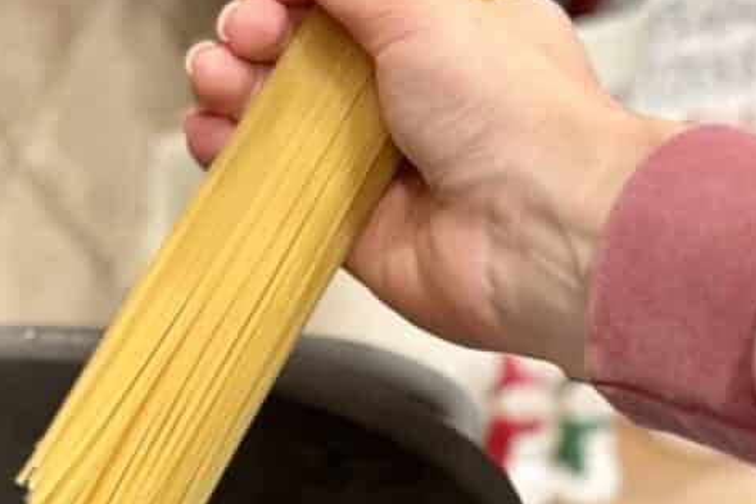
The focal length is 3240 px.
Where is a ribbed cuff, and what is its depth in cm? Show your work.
Location: (697, 281)
Opposite edges: (657, 426), (735, 132)
Size in pixels = √((735 - 657)² + (426 - 132)²) = 304 px
Real size ≈ 6.7 cm
Depth = focal length × real size / size in pixels = 3240 × 6.7 / 304 = 71.4 cm
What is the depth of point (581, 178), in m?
0.749
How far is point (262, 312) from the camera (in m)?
0.777
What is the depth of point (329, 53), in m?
0.785
